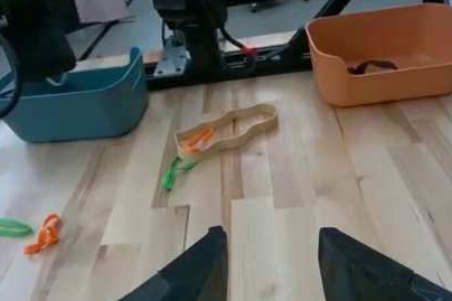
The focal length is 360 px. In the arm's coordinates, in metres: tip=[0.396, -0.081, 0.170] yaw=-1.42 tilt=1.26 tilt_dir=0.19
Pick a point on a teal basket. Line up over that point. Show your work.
Teal basket: pixel (93, 107)
Spot straight below the gripper: below the picture
Gap right in the picture: about -0.215 m
Gap up in the picture: about 0.343 m
Picture right, in the arm's axes = (cos(yaw), sin(yaw)) = (cos(-1.42), sin(-1.42)) = (0.150, -0.989)
Picture up, in the arm's axes = (-sin(yaw), cos(yaw)) = (0.989, 0.150)
Move = gap right * picture right + gap up * picture up = -0.215 * (0.150, -0.989) + 0.343 * (0.989, 0.150) = (0.307, 0.264) m
New position = tip + move = (0.396, -0.081) + (0.307, 0.264) = (0.703, 0.183) m
Distance to move = sqrt(0.307^2 + 0.264^2) = 0.405 m
Lined up before the move (within 0.02 m)? 0.405 >= 0.02, so no
